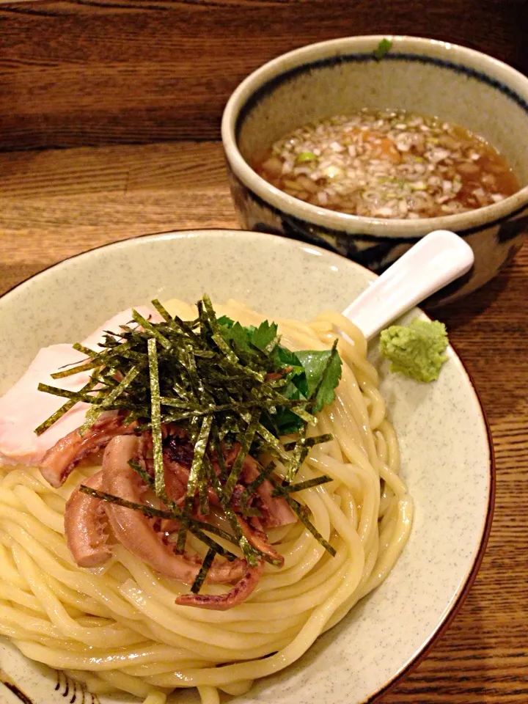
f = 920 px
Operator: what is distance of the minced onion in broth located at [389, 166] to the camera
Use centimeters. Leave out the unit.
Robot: 49.9
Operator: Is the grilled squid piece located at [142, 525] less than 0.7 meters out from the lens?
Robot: Yes.
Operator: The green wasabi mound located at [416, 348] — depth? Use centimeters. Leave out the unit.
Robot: 37.6
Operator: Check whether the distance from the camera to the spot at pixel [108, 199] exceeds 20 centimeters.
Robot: Yes.
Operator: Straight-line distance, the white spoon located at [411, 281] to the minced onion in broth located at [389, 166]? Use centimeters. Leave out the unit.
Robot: 12.4
